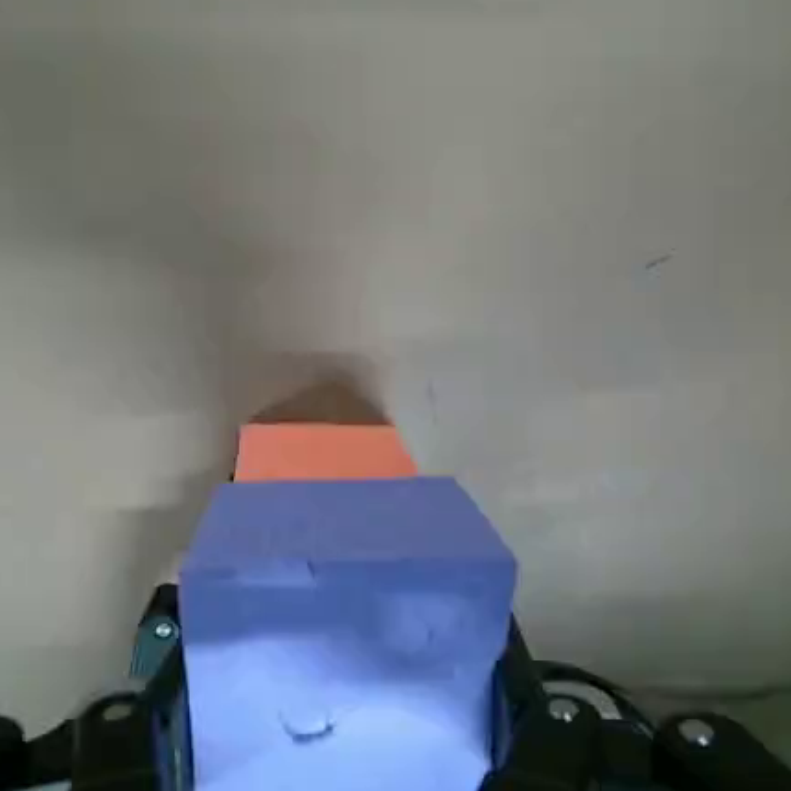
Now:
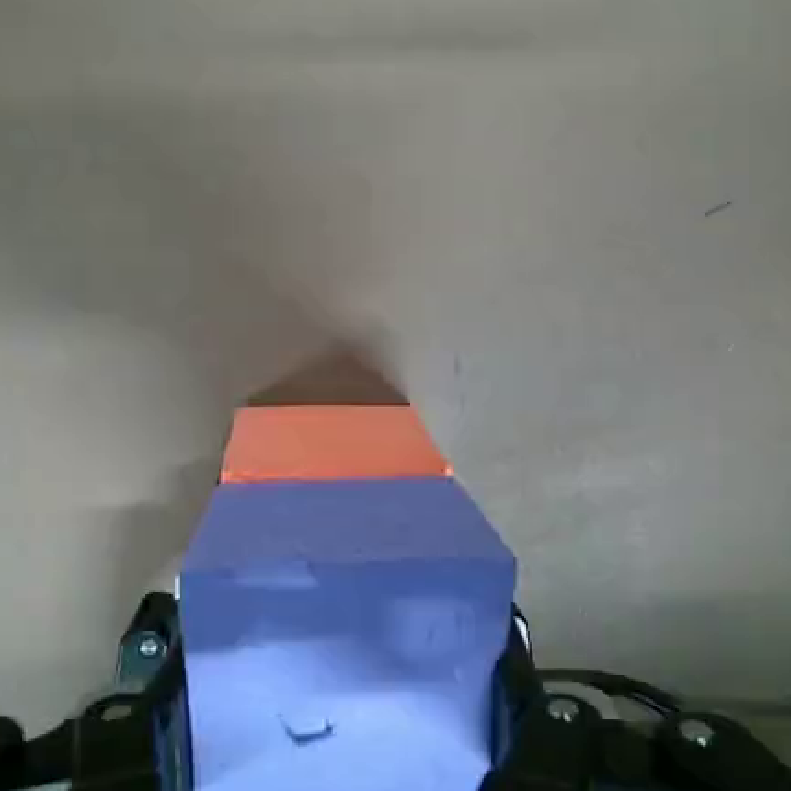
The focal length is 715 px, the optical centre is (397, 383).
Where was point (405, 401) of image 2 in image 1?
[388, 422]
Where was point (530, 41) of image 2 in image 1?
[499, 114]
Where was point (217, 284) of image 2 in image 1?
[224, 316]
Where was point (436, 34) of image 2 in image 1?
[419, 106]
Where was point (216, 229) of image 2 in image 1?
[223, 269]
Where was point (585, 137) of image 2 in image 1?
[546, 196]
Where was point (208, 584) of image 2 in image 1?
moved
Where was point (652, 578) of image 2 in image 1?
[599, 579]
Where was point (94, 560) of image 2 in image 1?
[106, 558]
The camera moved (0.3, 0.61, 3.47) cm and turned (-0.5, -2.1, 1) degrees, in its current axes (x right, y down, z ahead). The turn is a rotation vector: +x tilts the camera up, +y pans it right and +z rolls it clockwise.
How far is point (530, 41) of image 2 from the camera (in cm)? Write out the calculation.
Match in image 1: (499, 114)
Lens distortion: small
With the camera's turn undone = (499, 114) rotated by (0.5, 2.1, -1) degrees = (521, 103)
Parallax in y = 103 − 41 = 62 px
Pixels from centre = 103 − 383 = -280 px
Depth = (focal length × move down − pixels from centre × move ahead) / parallax = (715 × 0.61 − (-280) × 3.47) / 62 = (436.15 − (-971.6)) / 62 = 1407.75 / 62 = 22.7 cm
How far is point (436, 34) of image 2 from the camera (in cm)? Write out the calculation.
Match in image 1: (419, 106)
Lens distortion: small
With the camera's turn undone = (419, 106) rotated by (0.5, 2.1, -1) degrees = (440, 98)
Parallax in y = 98 − 34 = 64 px
Pixels from centre = 98 − 383 = -285 px
Depth = (focal length × move down − pixels from centre × move ahead) / parallax = (715 × 0.61 − (-285) × 3.47) / 64 = (436.15 − (-988.95)) / 64 = 1425.1 / 64 = 22.3 cm
